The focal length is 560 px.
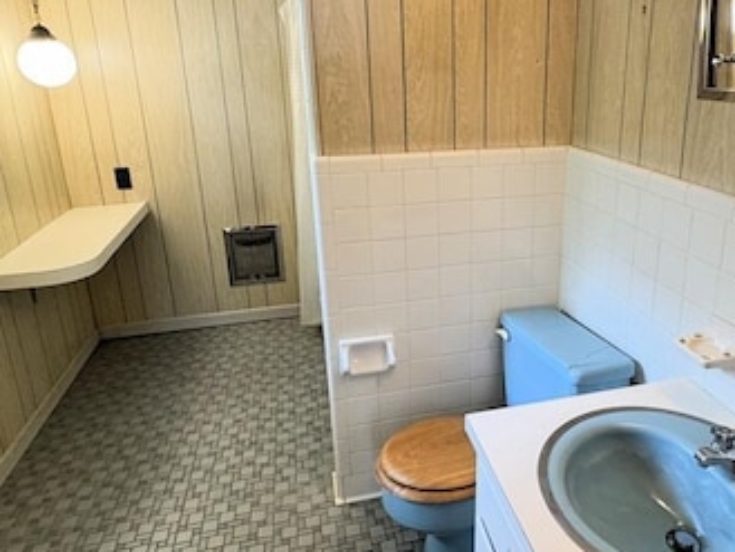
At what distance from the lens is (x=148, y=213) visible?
3.42m

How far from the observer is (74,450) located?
9.00 feet

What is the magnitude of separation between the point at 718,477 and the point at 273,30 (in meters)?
3.00

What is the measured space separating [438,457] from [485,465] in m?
0.56

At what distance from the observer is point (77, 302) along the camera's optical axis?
343 cm

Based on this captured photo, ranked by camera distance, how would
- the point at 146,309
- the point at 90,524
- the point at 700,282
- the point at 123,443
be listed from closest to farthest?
1. the point at 700,282
2. the point at 90,524
3. the point at 123,443
4. the point at 146,309

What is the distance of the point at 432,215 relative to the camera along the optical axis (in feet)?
5.99

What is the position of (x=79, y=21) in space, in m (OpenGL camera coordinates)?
(-1.41, 1.31, -3.05)

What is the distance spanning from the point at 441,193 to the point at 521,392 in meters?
0.70

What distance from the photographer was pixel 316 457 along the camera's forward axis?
2.48 m

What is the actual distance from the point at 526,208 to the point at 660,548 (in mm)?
1112

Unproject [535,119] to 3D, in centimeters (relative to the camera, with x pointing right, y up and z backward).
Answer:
(57, 53, -178)

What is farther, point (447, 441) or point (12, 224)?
point (12, 224)

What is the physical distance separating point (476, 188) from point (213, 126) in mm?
1978

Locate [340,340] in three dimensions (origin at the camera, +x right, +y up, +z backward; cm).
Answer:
(-6, -20, -193)

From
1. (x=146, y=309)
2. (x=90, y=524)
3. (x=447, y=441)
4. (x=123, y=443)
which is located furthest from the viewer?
(x=146, y=309)

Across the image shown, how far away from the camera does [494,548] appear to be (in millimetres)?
1185

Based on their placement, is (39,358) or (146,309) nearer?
(39,358)

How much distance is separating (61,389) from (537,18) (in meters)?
2.86

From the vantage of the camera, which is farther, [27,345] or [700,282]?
[27,345]

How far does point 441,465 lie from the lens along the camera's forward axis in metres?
1.68

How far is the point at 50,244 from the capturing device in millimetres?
2860

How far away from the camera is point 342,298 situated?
6.19 feet
